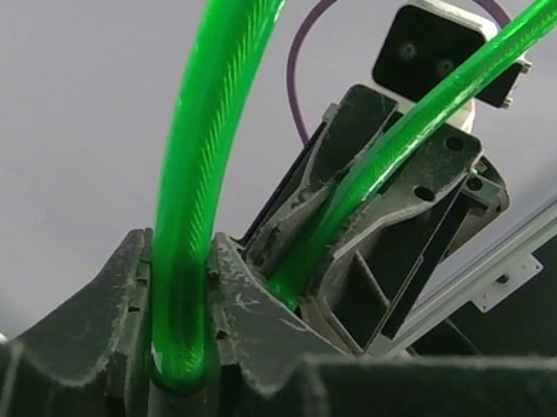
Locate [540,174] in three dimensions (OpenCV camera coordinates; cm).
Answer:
(35.1, -4.9, 89.0)

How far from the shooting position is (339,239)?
0.204 metres

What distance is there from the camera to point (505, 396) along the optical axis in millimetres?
36

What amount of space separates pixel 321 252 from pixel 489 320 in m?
0.905

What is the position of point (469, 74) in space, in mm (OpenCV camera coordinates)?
(71, -51, 241)

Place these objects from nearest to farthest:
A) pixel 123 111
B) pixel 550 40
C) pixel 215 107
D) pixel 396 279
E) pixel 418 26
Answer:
pixel 215 107 < pixel 396 279 < pixel 418 26 < pixel 123 111 < pixel 550 40

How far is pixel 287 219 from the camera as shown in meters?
0.195

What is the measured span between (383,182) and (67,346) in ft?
0.543

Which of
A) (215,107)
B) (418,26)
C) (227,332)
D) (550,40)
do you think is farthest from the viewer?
(550,40)

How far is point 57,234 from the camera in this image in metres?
0.821

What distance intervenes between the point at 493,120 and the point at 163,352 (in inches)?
32.07

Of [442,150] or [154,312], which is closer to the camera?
[154,312]

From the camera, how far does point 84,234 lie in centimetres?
82.6

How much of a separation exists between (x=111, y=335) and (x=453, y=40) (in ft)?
0.798

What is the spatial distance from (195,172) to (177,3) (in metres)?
0.719

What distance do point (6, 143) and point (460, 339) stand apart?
29.84 inches

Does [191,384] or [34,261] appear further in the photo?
[34,261]

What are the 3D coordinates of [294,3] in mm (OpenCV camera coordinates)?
(19, -262, 778)

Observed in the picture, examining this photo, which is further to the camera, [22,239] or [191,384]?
[22,239]

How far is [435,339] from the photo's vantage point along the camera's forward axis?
3.490ft

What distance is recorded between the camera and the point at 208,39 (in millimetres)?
101

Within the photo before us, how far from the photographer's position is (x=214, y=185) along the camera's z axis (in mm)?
115

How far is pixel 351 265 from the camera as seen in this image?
0.727 feet
